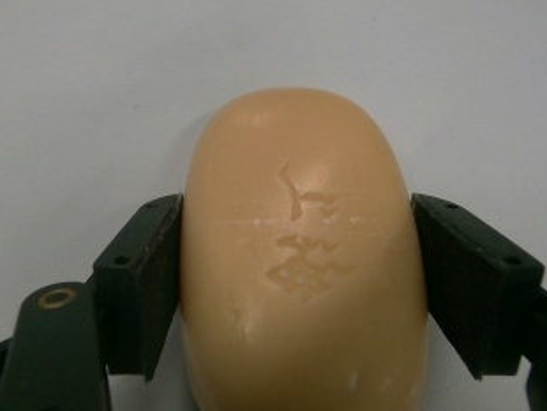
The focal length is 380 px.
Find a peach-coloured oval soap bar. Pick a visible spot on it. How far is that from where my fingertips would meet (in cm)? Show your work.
Where the fingertips would meet: pixel (288, 224), depth: about 11.4 cm
Peach-coloured oval soap bar: pixel (304, 306), depth: about 7.0 cm
Forward = object depth - fingertip depth = 7.0 - 11.4 = -4.4 cm
Right of the fingertips: about -0.1 cm
Down from the fingertips: about 1.2 cm
Distance = sqrt(forward^2 + right^2 + down^2) = sqrt((-4.4)^2 + (-0.1)^2 + 1.2^2) = 4.6 cm
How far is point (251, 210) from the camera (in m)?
0.08
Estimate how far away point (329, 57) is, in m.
0.14
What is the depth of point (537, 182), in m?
0.12
